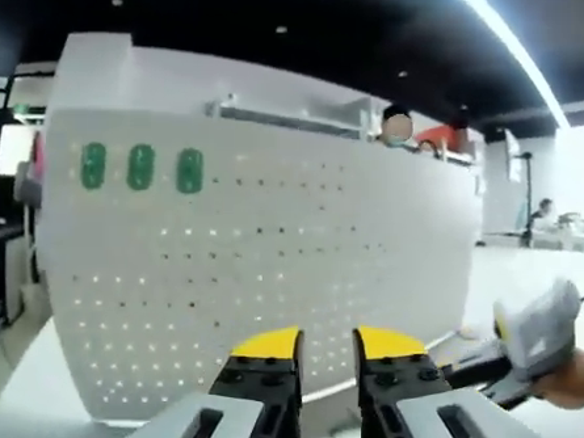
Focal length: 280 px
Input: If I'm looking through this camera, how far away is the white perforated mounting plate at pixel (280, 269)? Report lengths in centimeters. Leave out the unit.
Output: 31.5
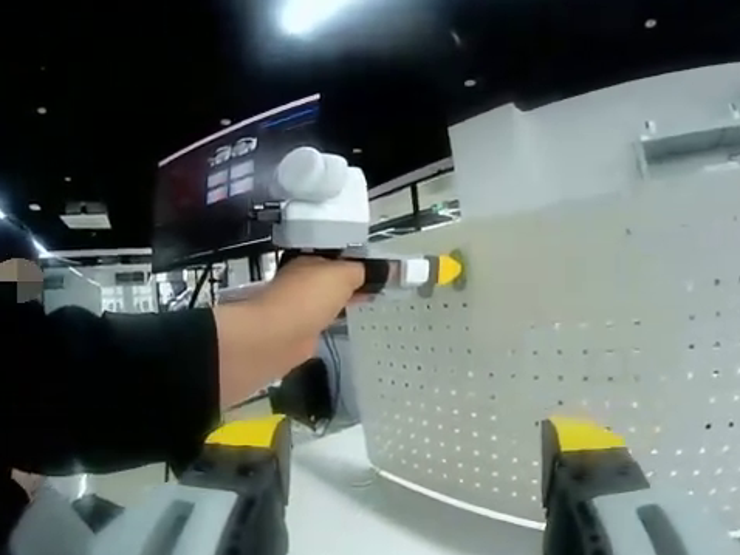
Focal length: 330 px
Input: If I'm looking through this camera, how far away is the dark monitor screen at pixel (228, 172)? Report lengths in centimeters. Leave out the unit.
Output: 74.3
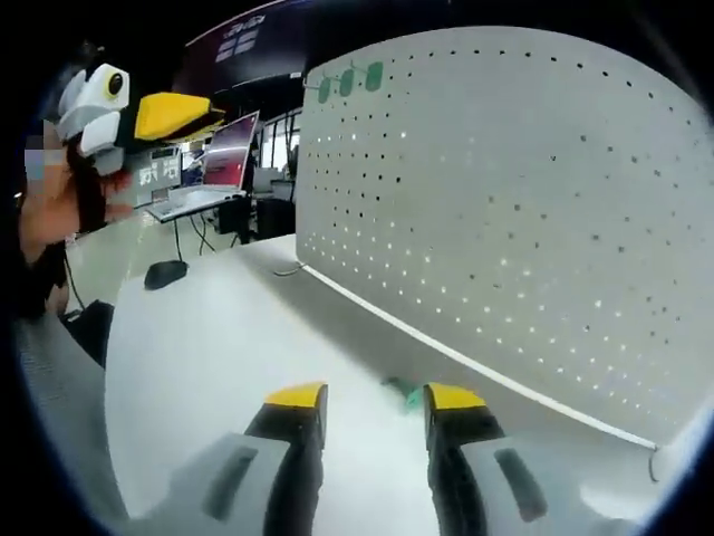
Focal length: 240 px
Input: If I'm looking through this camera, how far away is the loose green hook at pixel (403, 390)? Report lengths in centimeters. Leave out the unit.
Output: 20.5
